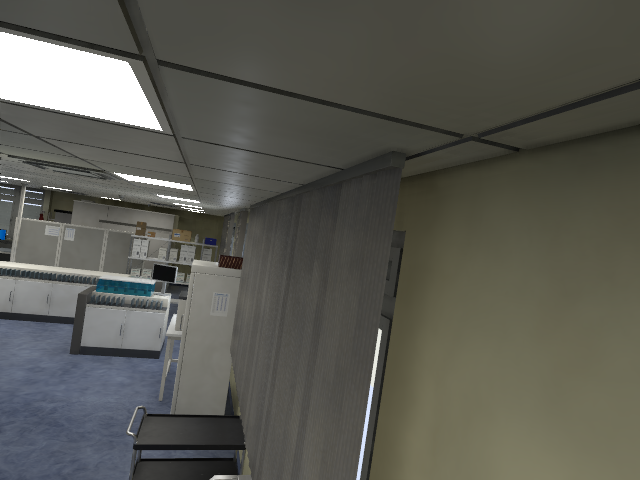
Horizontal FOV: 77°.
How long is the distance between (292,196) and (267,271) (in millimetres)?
736

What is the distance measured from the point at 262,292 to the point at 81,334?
498.9cm

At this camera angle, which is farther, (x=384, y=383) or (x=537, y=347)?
(x=384, y=383)

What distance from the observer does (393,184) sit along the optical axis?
1.063 metres

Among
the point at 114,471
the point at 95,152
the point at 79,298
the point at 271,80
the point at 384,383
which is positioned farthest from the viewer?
the point at 79,298

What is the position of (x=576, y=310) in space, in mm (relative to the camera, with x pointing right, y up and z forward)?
(443, -122, 696)

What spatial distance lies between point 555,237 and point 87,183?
5.543 m

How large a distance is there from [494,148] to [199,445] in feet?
9.102

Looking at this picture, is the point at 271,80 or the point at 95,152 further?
the point at 95,152

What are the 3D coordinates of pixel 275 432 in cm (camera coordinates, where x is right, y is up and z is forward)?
(-21.2, -91.6, 191.8)

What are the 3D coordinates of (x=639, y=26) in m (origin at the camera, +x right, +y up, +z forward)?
(0.313, 0.209, 0.395)

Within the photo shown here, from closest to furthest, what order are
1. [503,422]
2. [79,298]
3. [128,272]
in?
1. [503,422]
2. [79,298]
3. [128,272]

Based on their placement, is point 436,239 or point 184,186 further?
point 184,186

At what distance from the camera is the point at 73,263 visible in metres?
9.993

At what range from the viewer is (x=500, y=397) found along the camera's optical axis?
0.835 meters

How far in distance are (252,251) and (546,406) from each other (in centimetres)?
335.3

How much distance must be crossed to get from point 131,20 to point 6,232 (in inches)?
613.45

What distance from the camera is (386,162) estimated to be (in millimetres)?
1067

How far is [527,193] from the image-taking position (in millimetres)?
843

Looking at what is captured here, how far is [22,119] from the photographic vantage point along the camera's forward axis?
137.0 cm

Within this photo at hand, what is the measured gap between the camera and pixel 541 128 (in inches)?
28.34

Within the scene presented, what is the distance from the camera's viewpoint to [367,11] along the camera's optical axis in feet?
1.435

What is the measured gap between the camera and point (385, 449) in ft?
4.144
